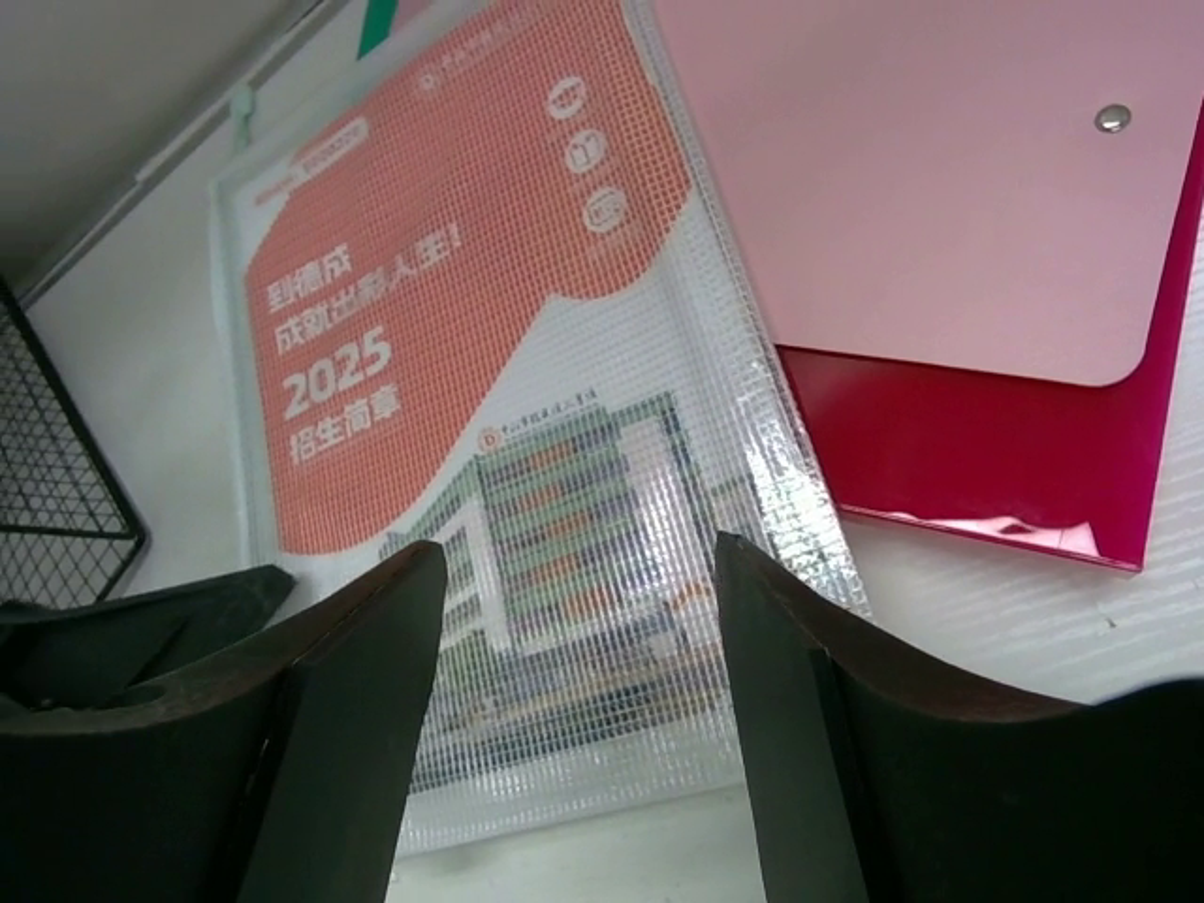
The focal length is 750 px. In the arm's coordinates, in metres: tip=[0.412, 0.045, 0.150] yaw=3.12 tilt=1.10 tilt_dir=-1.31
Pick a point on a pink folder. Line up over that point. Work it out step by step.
Pink folder: at (971, 254)
Going straight down, the gripper lands at: (721, 558)
Offset right in the image ≈ 0.072 m
Offset up in the image ≈ 0.082 m
Image right, in the arm's axes = (cos(yaw), sin(yaw)) = (cos(3.12), sin(3.12)) = (-1.000, 0.022)
Image up, in the arm's axes = (-sin(yaw), cos(yaw)) = (-0.022, -1.000)
Move = offset right * image right + offset up * image up = 0.072 * (-1.000, 0.022) + 0.082 * (-0.022, -1.000) = (-0.074, -0.080) m
Goal = tip + move = (0.412, 0.045) + (-0.074, -0.080) = (0.338, -0.035) m
Distance to move = sqrt((-0.074)^2 + (-0.080)^2) = 0.109 m
Lined up before the move (within 0.02 m)? 0.109 >= 0.02, so no
